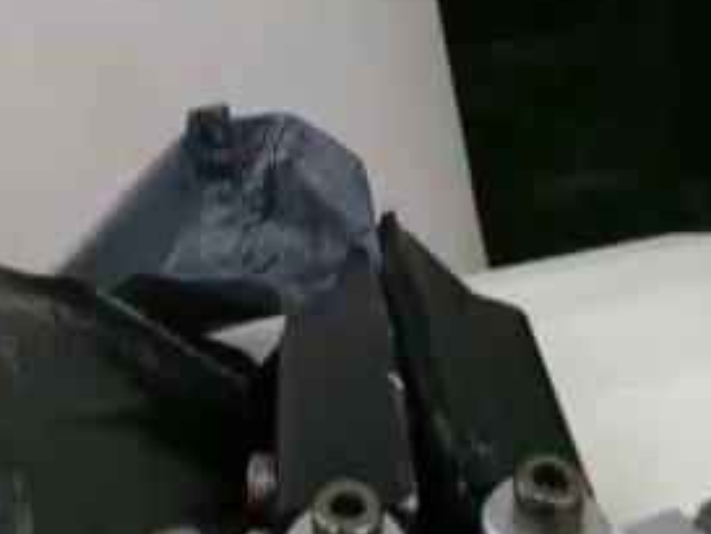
Depth comparison of the surface at (524,48) and the surface at (316,48): the farther is the surface at (316,48).
A straight line from the surface at (592,100) to the surface at (524,48) would be 1.5 in long.
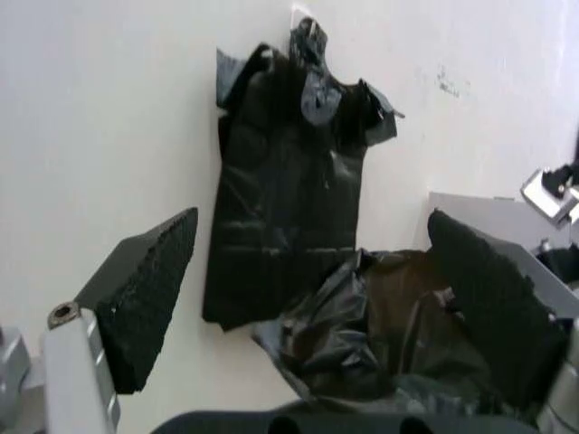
Depth comparison of the surface at (265,118) and the surface at (344,198): the farther is the surface at (344,198).
A straight line from the surface at (363,44) to the surface at (265,118) would be 12.5 in long.
